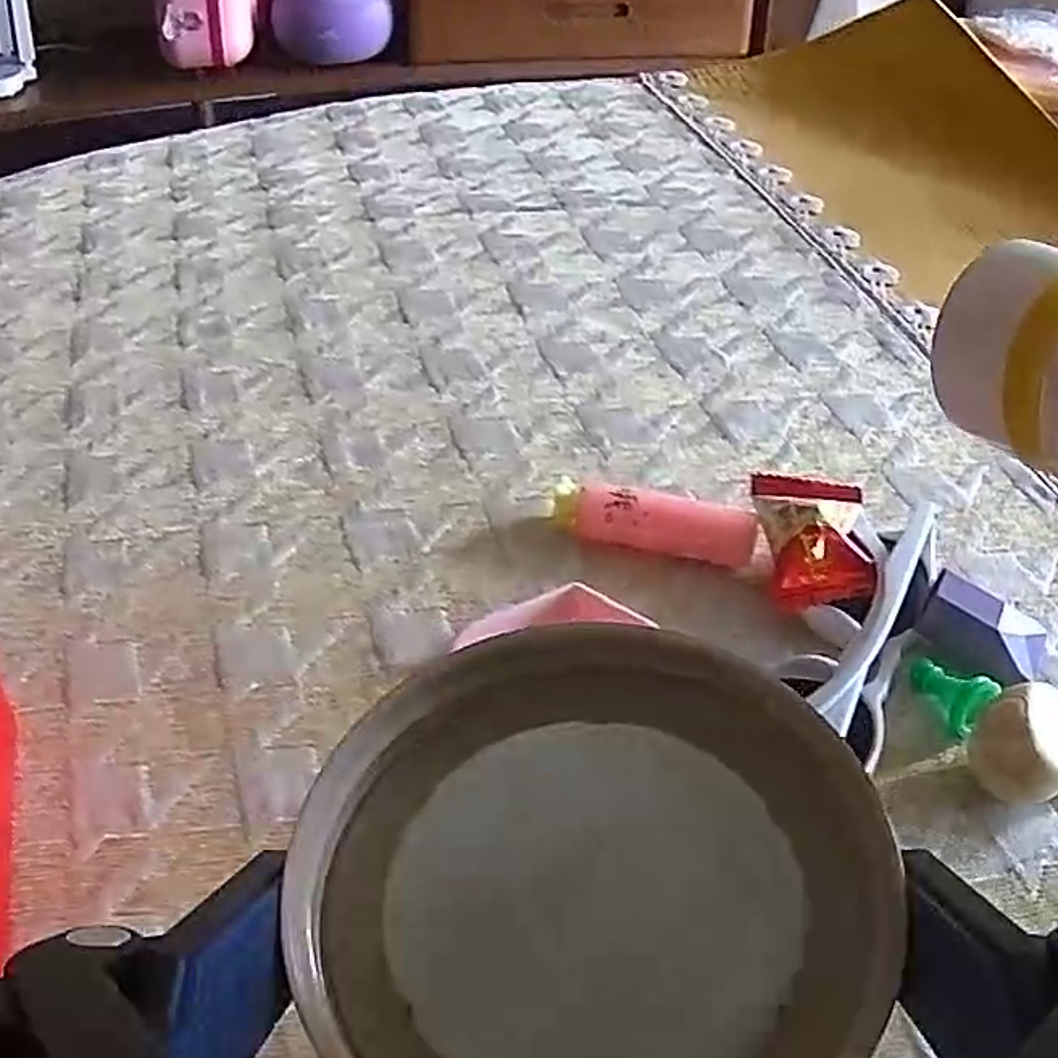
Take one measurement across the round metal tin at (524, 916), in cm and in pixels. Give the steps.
True size ≈ 6.8 cm
Edges: (283, 916), (907, 916)
Size in pixels = 907 - 283 = 624 px
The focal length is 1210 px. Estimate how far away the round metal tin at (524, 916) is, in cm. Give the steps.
Distance from the camera = focal length * true size / size in pixels = 1210 * 6.8 / 624 = 13.2 cm
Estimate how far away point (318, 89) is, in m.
1.65
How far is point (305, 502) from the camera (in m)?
0.37
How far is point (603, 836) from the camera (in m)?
0.14
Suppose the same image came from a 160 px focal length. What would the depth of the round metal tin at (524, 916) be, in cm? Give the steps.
Distance from the camera = focal length * true size / size in pixels = 160 * 6.8 / 624 = 1.7 cm
